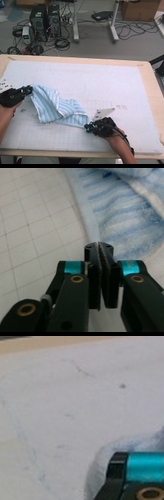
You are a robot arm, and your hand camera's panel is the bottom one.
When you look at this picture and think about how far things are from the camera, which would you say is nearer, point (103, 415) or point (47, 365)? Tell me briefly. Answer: Pretty sure it's point (103, 415).
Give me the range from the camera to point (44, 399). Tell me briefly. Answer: I'd say 290 millimeters.
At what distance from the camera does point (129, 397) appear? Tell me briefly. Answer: Its depth is about 287 millimeters.
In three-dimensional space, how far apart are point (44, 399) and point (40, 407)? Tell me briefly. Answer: Somewhere around 10 millimeters.
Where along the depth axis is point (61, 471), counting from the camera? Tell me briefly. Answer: 224 millimeters.
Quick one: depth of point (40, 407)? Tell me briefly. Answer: 282 millimeters from the camera.
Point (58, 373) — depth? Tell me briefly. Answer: Maybe 322 millimeters.
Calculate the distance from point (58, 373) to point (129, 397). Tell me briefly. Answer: It's about 70 millimeters.
